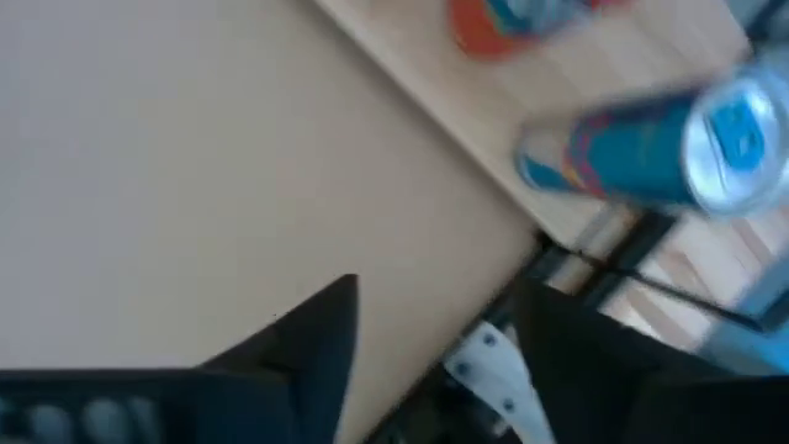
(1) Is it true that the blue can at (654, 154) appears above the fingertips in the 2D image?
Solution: yes
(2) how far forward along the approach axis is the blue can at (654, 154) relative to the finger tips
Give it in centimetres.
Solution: 5.4
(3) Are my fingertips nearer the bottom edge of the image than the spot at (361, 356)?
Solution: no
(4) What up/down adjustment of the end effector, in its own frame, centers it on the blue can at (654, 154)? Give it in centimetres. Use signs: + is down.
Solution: -2.8
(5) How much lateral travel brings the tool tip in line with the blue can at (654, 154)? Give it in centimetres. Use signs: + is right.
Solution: 8.5
